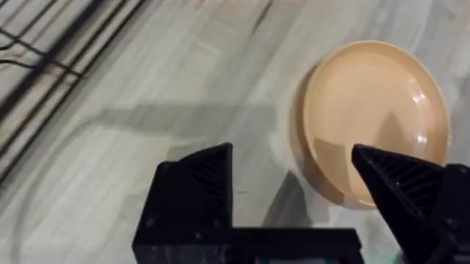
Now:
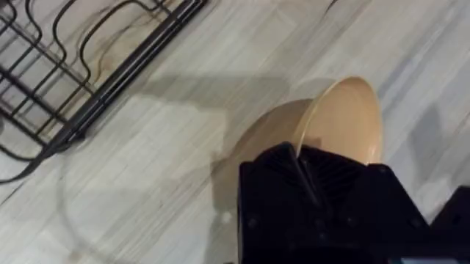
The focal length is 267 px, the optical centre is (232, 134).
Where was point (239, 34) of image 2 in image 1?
[157, 74]
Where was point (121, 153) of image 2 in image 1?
[25, 252]
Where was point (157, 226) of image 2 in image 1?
out of view
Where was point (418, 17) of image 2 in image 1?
[350, 23]
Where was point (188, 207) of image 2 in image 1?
out of view
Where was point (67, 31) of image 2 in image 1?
out of view
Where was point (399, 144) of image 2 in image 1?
hidden
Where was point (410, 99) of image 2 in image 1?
[363, 109]
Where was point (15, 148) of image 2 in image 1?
out of view
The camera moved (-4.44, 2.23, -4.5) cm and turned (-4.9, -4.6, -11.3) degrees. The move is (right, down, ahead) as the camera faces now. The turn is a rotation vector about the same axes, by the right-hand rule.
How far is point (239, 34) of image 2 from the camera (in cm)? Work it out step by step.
In image 1: (157, 74)
Lens distortion: small
With the camera's turn undone = (157, 74) rotated by (4.9, 4.6, 11.3) degrees = (193, 39)
Parallax in x = 193 − 239 = -46 px
Pixels from centre = 193 − 232 = -39 px
Depth = (focal length × move right − pixels from centre × move ahead) / parallax = (267 × (-4.44) − (-39) × (-4.5)) / (-46) = (-1185.48 − 175.5) / (-46) = -1360.98 / (-46) = 29.6 cm
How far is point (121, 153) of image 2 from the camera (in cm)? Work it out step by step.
In image 1: (25, 252)
Lens distortion: small
With the camera's turn undone = (25, 252) rotated by (4.9, 4.6, 11.3) degrees = (47, 183)
Parallax in x = 47 − 121 = -74 px
Pixels from centre = 47 − 232 = -185 px
Depth = (focal length × move right − pixels from centre × move ahead) / parallax = (267 × (-4.44) − (-185) × (-4.5)) / (-74) = (-1185.48 − 832.5) / (-74) = -2017.98 / (-74) = 27.3 cm
